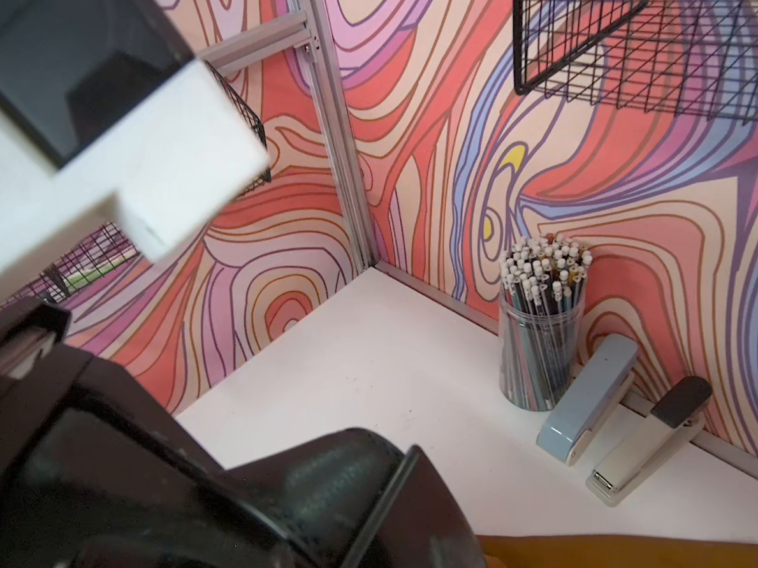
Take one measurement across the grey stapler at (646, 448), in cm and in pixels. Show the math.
Actual span ≈ 15.6 cm
Edges: (599, 496), (710, 385)
Apparent span = √((710 − 599)² + (496 − 385)²) = 157 px
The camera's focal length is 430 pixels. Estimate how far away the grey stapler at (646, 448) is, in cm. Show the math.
Depth = focal length × actual span ÷ apparent span = 430 × 15.6 ÷ 157 = 42.7 cm
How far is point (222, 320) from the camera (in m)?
0.70
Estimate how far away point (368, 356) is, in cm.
65.2
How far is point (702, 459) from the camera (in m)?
0.45
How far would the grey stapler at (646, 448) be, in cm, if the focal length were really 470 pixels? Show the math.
Depth = focal length × actual span ÷ apparent span = 470 × 15.6 ÷ 157 = 46.7 cm
